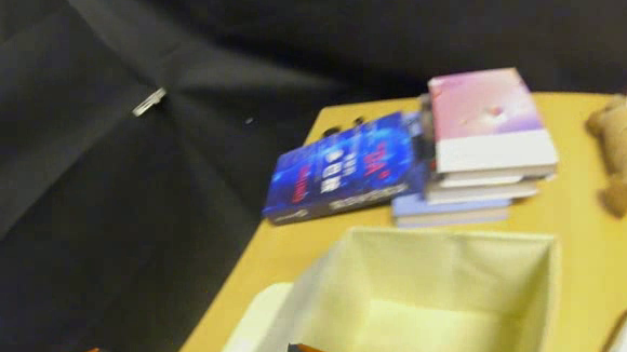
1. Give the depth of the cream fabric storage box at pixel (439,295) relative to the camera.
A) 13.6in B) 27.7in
A
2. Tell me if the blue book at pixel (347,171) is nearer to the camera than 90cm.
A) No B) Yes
B
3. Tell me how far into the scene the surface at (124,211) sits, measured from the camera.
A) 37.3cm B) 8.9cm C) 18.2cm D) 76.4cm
D
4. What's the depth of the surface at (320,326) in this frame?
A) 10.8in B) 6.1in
A
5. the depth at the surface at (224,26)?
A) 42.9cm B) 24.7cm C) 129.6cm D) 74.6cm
D
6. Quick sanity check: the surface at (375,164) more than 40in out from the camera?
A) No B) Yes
A
